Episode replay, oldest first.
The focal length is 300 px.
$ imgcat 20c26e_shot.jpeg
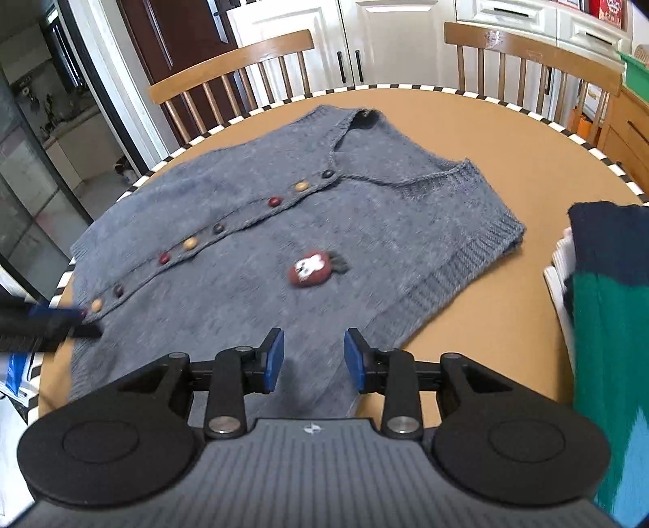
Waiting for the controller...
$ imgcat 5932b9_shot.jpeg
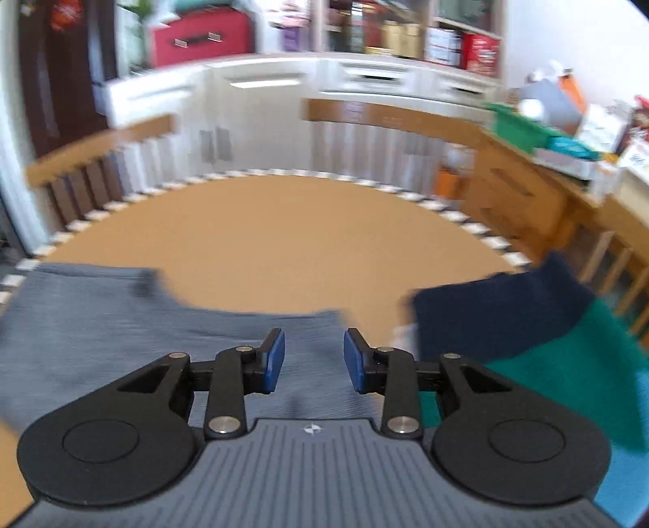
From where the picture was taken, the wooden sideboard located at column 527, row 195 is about 0.653m away.
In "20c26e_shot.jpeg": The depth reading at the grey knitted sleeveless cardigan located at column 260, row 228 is 0.278m.
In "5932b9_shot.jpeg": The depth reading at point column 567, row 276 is 0.226m.
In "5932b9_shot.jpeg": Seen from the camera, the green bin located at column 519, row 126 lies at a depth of 0.624m.
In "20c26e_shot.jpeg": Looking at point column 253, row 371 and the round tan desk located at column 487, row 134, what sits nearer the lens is point column 253, row 371.
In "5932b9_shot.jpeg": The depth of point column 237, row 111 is 1.005m.
